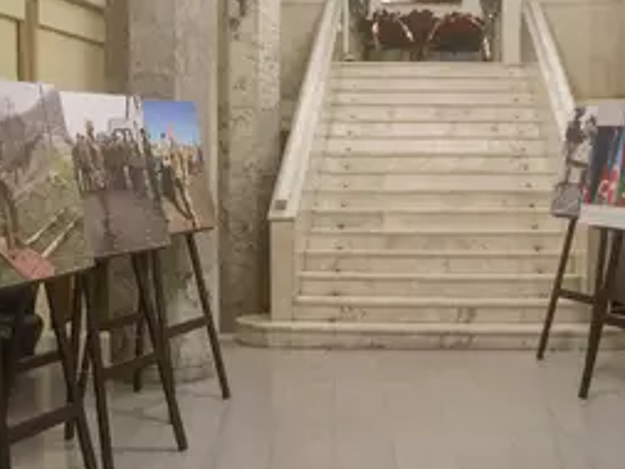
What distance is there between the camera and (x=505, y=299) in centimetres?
993

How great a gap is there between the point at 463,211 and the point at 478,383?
356cm

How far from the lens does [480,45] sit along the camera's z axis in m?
18.8

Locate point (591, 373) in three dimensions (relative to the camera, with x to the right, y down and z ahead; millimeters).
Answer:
(1779, 889, 7726)

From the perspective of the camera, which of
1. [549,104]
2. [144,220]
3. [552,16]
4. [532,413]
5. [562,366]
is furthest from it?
[552,16]

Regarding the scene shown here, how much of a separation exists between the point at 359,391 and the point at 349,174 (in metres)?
4.73

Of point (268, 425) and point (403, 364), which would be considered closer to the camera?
point (268, 425)

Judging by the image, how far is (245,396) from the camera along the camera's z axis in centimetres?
769

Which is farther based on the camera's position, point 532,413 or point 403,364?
point 403,364

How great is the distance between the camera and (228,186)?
11.3m

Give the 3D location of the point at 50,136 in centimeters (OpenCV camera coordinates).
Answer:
(-102, -38, 489)

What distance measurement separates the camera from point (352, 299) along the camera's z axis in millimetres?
10013

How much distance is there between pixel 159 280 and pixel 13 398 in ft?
6.50

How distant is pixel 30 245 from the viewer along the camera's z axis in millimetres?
4542

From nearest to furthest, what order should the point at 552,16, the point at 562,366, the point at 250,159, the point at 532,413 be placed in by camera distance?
the point at 532,413
the point at 562,366
the point at 250,159
the point at 552,16

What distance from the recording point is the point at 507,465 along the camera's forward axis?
19.5 feet

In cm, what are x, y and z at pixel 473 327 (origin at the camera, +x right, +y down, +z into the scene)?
(125, 72, 949)

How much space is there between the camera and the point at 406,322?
384 inches

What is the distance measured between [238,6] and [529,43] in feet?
17.3

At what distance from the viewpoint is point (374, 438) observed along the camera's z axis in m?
6.53

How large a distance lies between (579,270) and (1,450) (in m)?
6.94

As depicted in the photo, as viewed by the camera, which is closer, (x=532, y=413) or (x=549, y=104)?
(x=532, y=413)

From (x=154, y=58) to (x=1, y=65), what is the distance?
2704 mm
